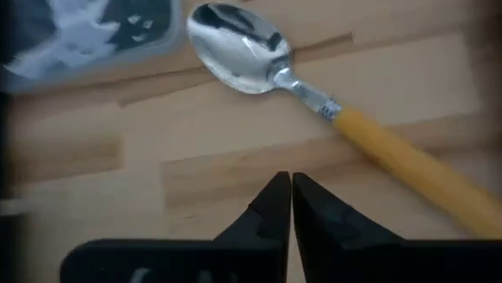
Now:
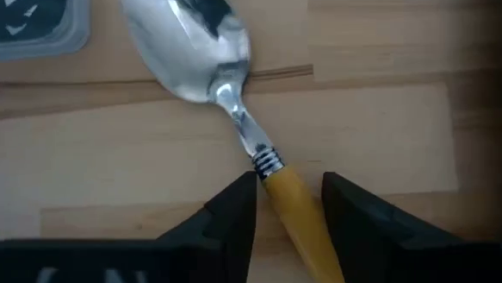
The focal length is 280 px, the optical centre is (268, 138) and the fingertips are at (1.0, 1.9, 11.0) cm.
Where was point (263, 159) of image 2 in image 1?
[325, 109]
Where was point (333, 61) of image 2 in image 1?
[368, 27]
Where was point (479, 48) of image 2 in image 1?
out of view
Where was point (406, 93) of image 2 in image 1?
[430, 43]
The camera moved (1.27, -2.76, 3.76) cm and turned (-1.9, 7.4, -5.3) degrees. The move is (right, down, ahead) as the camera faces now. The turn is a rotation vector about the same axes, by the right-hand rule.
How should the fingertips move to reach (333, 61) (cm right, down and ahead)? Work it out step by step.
Same point in image 1: (368, 27)
Lens distortion: small
Corrected for the turn = (368, 27) rotated by (1.9, -7.4, 5.3) degrees = (340, 29)
Parallax in y = 29 - 61 = -32 px
Pixels from centre = 29 - 138 = -109 px
Depth = (focal length × move down - pixels from centre × move ahead) / parallax = (280 × (-2.76) - (-109) × 3.76) / (-32) = (-772.8 - (-409.84)) / (-32) = -362.96 / (-32) = 11.3 cm
Right of the camera = (x - centre x) × depth / focal length = (333 - 268) × 11.3 / 280 = 2.6 cm
Down from the camera = (y - centre y) × depth / focal length = (61 - 138) × 11.3 / 280 = -3.1 cm
From the fingertips = (right, down, depth) - fingertips = (2.6, -3.1, 11.3) - (1.0, 1.9, 11.0) = (1.6, -5.0, 0.3) cm
Between the fingers? no
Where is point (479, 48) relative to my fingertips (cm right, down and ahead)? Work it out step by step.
Same point in image 1: out of view, so can't triangulate
Estimated depth ≈ 10.4 cm
Right of the camera ≈ 8.0 cm
Down from the camera ≈ -3.4 cm
From the fingertips = (right, down, depth) - fingertips = (8.0, -3.4, 10.4) - (1.0, 1.9, 11.0) = (7.0, -5.3, -0.6) cm
Between the fingers? no
